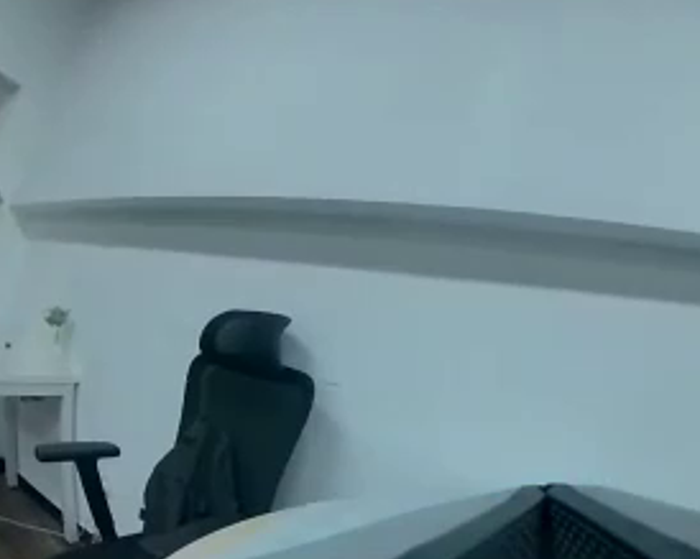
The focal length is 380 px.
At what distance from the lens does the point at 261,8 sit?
4.799 ft

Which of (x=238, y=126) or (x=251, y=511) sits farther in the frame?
(x=238, y=126)

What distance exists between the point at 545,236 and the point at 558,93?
40.0 centimetres

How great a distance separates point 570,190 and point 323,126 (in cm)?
73.7

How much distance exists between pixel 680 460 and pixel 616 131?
0.911 metres

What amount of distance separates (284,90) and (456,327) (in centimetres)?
93.3

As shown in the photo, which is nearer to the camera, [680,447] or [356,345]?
[680,447]

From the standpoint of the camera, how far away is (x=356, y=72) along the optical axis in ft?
3.832

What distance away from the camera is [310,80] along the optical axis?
124.0 cm

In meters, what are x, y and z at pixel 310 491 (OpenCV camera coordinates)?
(-0.155, 0.625, 1.135)

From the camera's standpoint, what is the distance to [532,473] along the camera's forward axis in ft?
2.800

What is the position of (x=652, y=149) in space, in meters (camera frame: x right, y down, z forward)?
(0.714, -0.355, 0.732)

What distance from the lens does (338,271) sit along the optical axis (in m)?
1.216

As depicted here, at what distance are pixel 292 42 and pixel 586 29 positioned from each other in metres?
0.970

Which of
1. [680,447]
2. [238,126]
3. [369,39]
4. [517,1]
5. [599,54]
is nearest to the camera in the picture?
[680,447]

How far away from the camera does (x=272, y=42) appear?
4.507 feet

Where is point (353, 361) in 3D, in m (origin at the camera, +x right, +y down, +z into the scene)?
(0.005, 0.233, 1.141)

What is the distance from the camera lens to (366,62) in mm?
1162

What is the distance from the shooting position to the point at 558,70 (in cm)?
88.9

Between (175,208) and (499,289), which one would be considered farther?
(175,208)

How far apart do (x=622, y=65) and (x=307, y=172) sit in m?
0.940

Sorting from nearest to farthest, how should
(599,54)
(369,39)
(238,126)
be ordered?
(599,54), (369,39), (238,126)

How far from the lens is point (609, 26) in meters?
0.848
